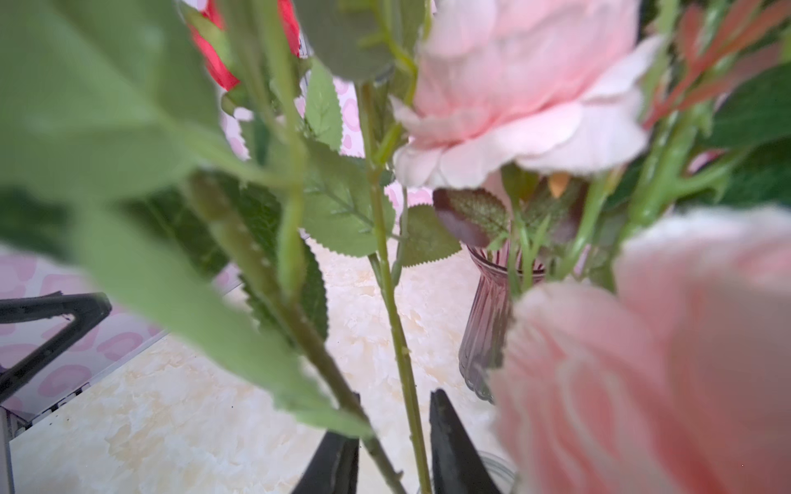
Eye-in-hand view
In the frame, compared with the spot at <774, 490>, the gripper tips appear higher.
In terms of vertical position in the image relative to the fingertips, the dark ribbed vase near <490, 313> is further up.
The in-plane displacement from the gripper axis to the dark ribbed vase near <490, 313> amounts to 10.7 cm to the right and 10.3 cm down.
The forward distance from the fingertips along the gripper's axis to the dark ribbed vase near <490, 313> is 17.2 cm.
